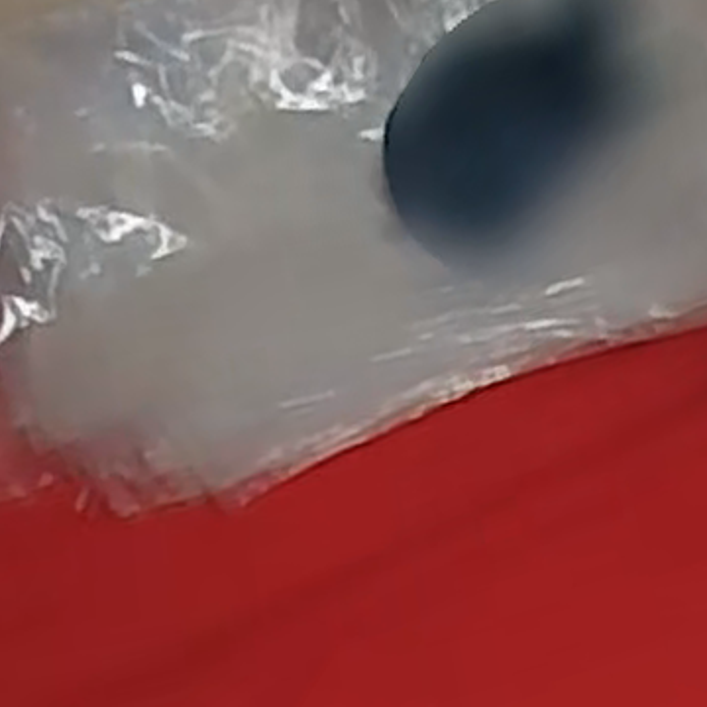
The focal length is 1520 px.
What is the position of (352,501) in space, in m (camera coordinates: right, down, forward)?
(0.000, 0.061, 0.635)

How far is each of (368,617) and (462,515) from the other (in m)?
0.057

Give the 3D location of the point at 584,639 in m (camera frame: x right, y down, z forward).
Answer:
(0.090, 0.112, 0.588)

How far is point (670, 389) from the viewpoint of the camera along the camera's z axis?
65.7cm

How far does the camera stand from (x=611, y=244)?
689 millimetres

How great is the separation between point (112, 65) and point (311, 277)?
15.8 centimetres

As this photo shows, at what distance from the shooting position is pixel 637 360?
2.196ft

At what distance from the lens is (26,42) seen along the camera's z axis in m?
0.788

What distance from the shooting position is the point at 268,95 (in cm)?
78.6

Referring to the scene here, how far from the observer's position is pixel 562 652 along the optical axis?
58.4cm

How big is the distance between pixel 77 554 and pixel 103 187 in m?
0.200

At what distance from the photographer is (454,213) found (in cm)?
71.8

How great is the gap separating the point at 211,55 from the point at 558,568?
0.336 metres

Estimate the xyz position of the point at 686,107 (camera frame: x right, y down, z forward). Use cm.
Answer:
(16.1, -11.9, 71.9)

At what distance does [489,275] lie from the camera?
0.696 meters

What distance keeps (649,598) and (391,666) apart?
4.19 inches

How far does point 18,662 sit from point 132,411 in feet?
0.388

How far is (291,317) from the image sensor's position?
0.700 m
